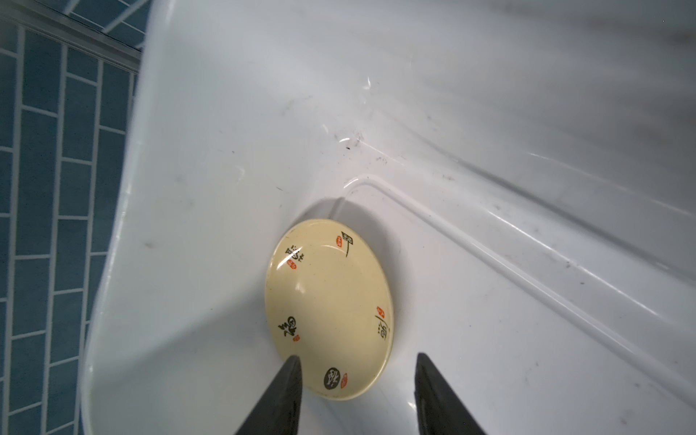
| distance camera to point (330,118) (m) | 0.187 |
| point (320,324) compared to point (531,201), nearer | point (531,201) |
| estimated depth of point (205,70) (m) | 0.125 |
